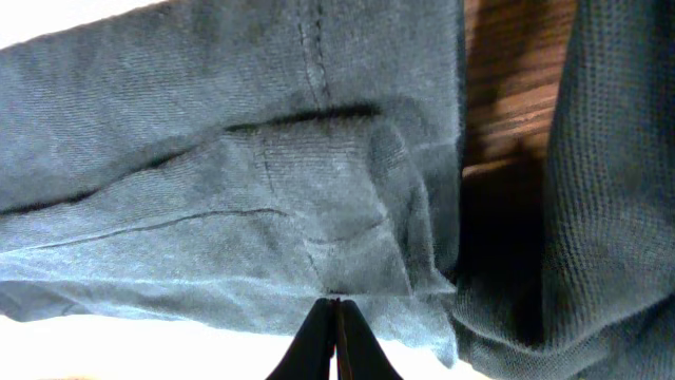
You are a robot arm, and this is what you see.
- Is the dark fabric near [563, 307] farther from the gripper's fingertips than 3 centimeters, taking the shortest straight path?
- yes
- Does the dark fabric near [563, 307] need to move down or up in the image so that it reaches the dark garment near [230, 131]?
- up
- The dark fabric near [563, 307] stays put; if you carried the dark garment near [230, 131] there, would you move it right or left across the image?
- right
